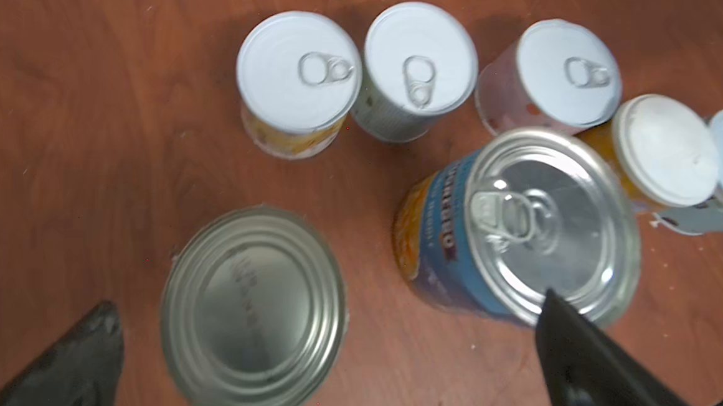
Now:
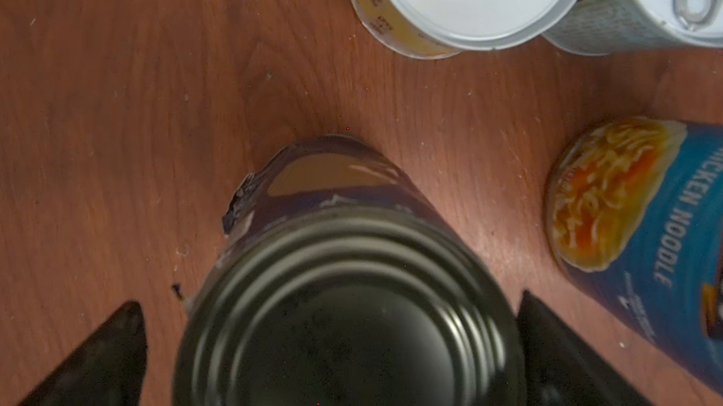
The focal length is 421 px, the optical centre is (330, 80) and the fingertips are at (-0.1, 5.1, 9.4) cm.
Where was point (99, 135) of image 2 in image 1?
[69, 246]
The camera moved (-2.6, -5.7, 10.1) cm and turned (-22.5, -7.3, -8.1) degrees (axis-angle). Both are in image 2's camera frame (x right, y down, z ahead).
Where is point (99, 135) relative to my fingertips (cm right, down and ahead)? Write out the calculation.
Same point in image 1: (69, 246)
Lens distortion: small, but non-square pixels can throw off triangulation
Depth by eye ~ 18.6 cm
Right of the camera = (x - centre x) * depth / focal length = (99 - 330) * 18.6 / 421 = -10.2 cm
Down from the camera = (y - centre y) * depth / focal length = (135 - 80) * 18.6 / 421 = 2.4 cm
From the fingertips = (right, down, depth) - fingertips = (-10.2, 2.4, 18.6) - (-0.1, 5.1, 9.4) = (-10.1, -2.7, 9.2) cm
Between the fingers? no
